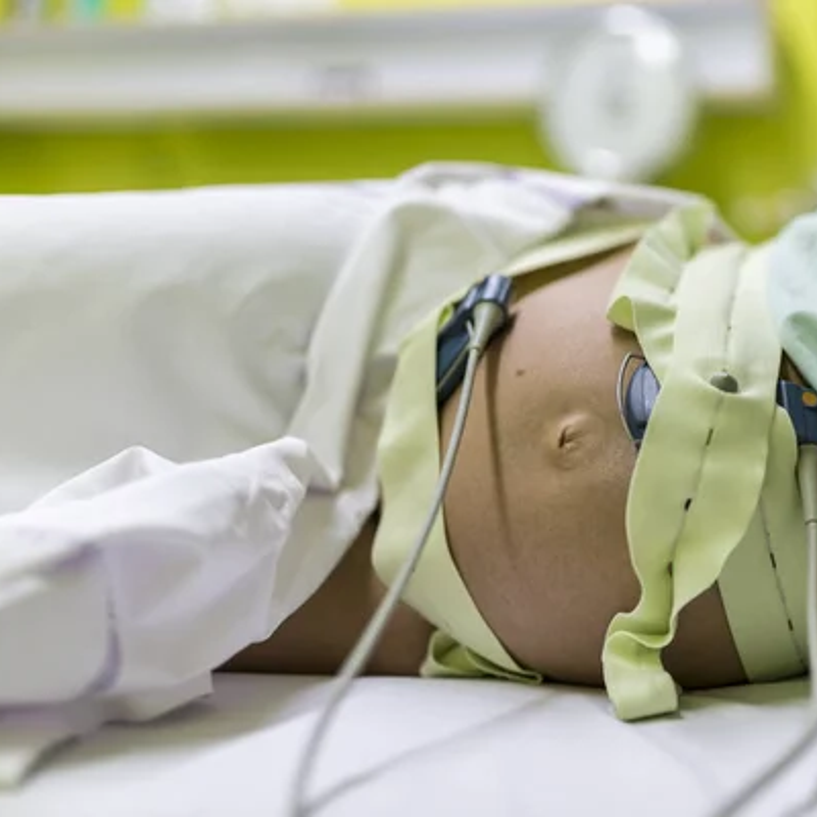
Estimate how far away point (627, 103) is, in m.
1.736
